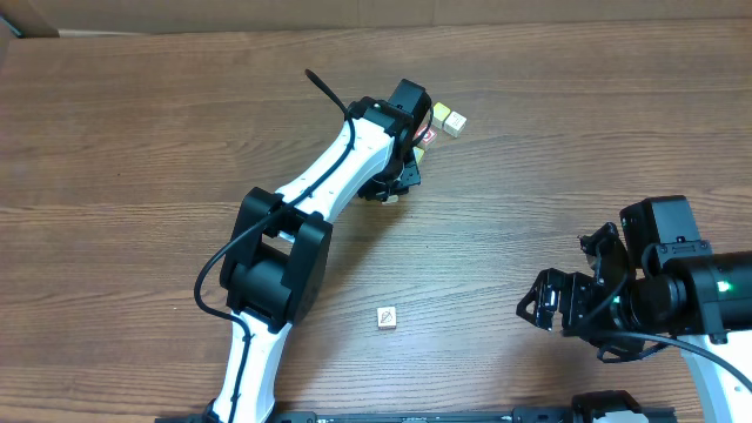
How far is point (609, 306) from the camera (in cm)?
55.6
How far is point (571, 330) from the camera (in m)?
0.568
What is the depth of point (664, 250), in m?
0.492
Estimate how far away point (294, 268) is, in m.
0.522
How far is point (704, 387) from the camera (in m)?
0.436
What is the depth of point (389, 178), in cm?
79.3
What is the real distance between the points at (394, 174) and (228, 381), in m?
0.360
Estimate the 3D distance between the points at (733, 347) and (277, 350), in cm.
45.2
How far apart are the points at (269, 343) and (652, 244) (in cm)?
40.1
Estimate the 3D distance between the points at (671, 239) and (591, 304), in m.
0.120
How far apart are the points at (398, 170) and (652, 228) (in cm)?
36.9
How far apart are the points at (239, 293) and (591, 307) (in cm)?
37.5
